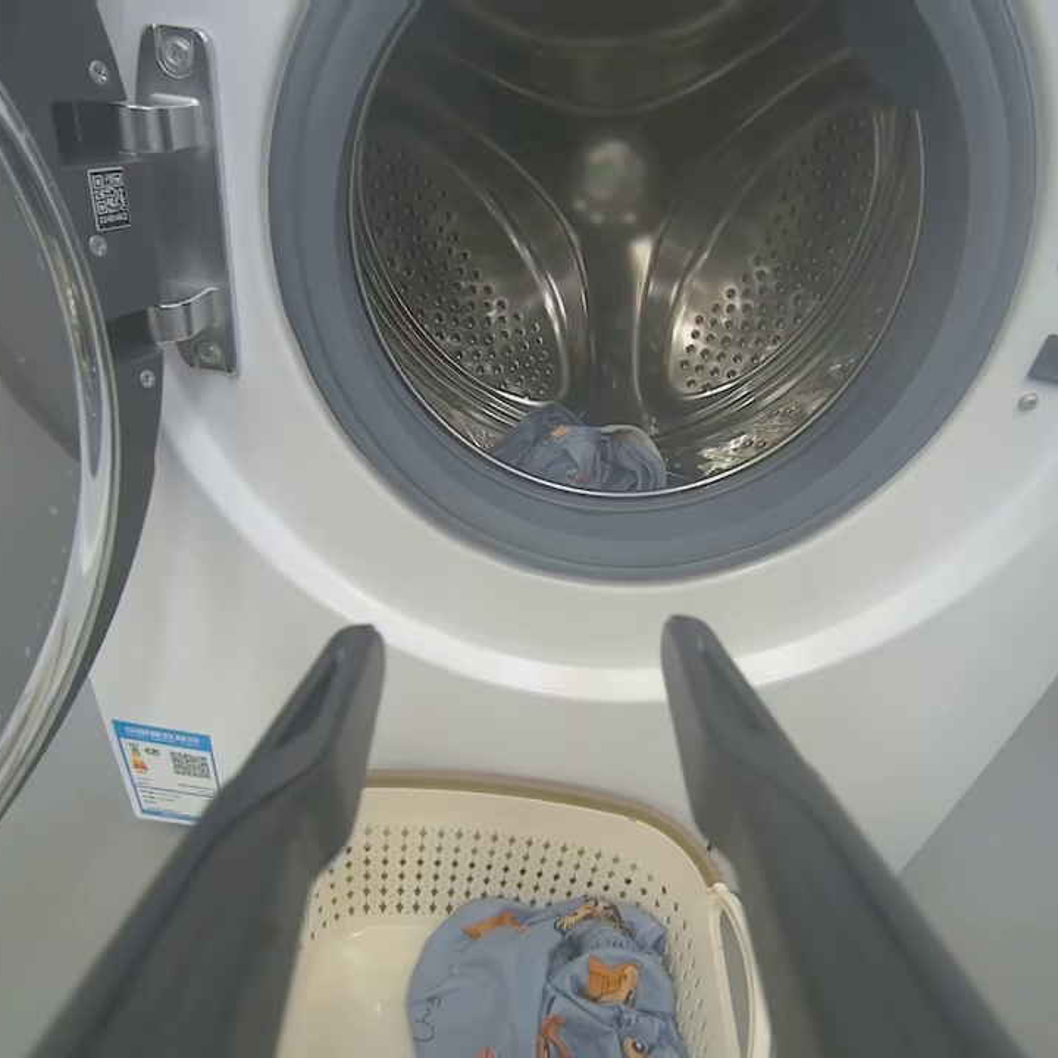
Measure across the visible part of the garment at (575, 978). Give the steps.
True size: about 16.1 cm
Edge pixels: (412, 978), (669, 978)
Size in pixels = 669 - 412 = 257 px
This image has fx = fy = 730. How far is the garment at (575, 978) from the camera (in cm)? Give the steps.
Depth = focal length * true size / size in pixels = 730 * 16.1 / 257 = 45.7 cm
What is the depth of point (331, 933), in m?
0.488
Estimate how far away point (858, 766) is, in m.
0.460
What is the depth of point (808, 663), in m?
0.414
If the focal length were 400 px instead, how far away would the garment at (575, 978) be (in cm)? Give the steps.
Depth = focal length * true size / size in pixels = 400 * 16.1 / 257 = 25.1 cm
